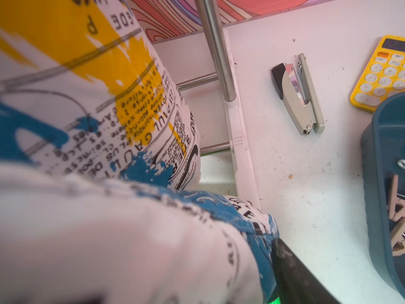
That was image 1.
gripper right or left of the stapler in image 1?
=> Left.
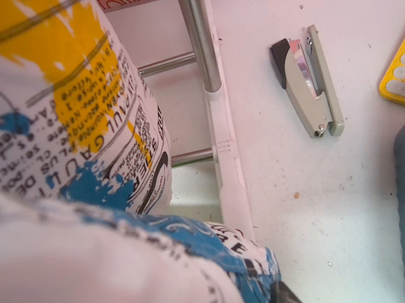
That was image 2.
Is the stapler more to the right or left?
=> Right.
